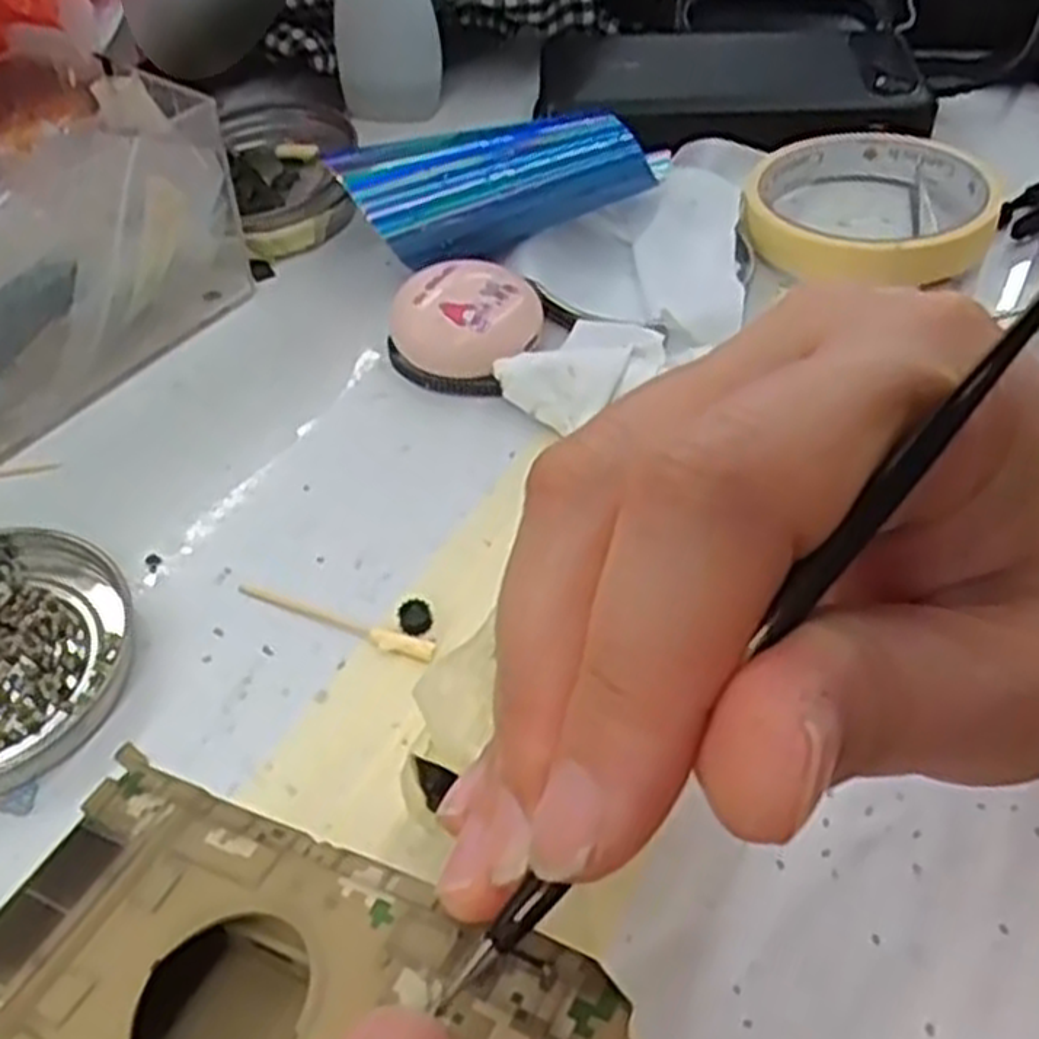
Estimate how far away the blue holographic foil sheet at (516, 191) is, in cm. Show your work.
Endpoints: (360, 213), (664, 162)
Physical size ≈ 10.6 cm
Size in the image = √((664 - 360)² + (213 - 162)²) = 308 px
Focal length ≈ 1070 px
Depth = focal length · physical size / size in the image = 1070 · 10.6 / 308 = 36.8 cm
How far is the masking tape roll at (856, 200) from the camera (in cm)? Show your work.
Endpoints: (742, 202), (999, 215)
Physical size ≈ 9.3 cm
Size in the image = √((999 - 742)² + (215 - 202)²) = 257 px
Depth = focal length · physical size / size in the image = 1070 · 9.3 / 257 = 38.7 cm
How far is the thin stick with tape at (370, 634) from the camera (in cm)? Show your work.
Endpoints: (239, 590), (435, 651)
Physical size ≈ 5.4 cm
Size in the image = √((435 - 239)² + (651 - 590)²) = 205 px
Depth = focal length · physical size / size in the image = 1070 · 5.4 / 205 = 28.2 cm
